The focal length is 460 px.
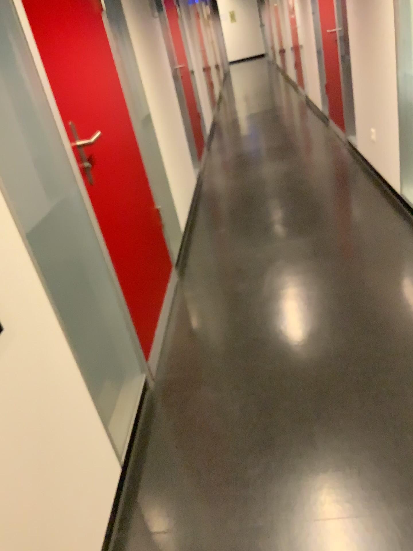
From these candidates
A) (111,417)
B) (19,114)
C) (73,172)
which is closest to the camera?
(19,114)

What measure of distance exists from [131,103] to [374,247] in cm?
163

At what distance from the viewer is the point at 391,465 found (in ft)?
4.79

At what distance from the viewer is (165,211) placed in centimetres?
301

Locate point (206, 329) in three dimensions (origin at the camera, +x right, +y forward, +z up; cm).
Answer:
(1, 238, -31)

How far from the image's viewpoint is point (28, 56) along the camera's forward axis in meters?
1.44

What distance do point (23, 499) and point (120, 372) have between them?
2.92 feet

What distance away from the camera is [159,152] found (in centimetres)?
303

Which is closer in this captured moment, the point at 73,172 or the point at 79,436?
the point at 79,436

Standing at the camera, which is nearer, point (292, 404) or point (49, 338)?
point (49, 338)

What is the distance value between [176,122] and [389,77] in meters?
1.92

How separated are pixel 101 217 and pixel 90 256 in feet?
0.74

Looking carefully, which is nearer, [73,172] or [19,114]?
[19,114]

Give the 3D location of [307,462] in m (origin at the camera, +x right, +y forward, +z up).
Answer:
(0.34, 1.53, -0.64)

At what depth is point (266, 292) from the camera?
8.38 ft

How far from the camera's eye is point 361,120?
3742mm

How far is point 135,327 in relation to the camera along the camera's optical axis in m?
2.09

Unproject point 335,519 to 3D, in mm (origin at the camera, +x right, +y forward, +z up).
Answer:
(379, 1351, -725)

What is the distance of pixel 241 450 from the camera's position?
164 cm

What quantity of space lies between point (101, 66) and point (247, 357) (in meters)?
1.47

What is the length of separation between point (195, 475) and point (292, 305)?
107cm

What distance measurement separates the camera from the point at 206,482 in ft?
5.10

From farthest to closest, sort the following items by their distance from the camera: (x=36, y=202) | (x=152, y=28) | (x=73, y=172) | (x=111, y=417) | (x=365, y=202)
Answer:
(x=152, y=28), (x=365, y=202), (x=111, y=417), (x=73, y=172), (x=36, y=202)
